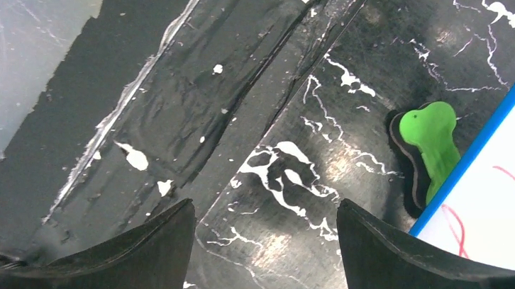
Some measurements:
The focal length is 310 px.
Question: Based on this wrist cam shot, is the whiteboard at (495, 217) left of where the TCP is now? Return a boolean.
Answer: False

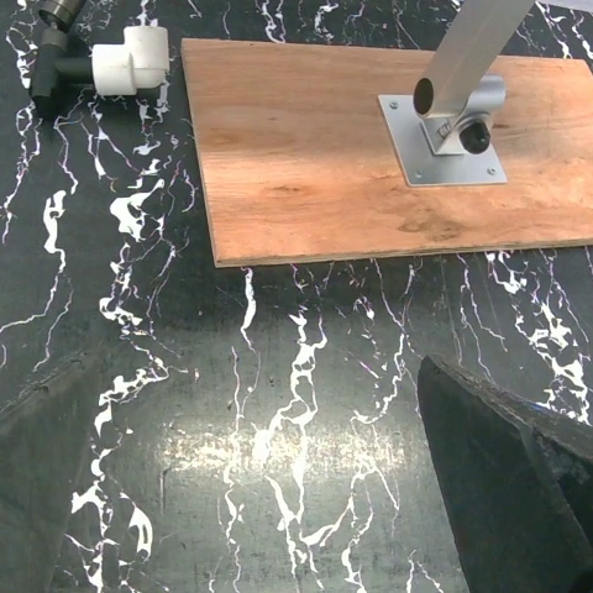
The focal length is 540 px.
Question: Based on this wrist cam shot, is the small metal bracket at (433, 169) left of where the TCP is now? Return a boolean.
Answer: False

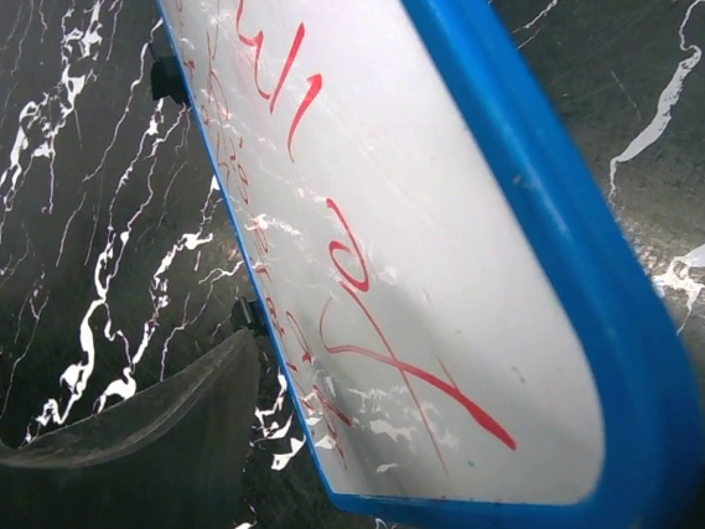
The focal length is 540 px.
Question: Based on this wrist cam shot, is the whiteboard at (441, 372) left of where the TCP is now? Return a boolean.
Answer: False

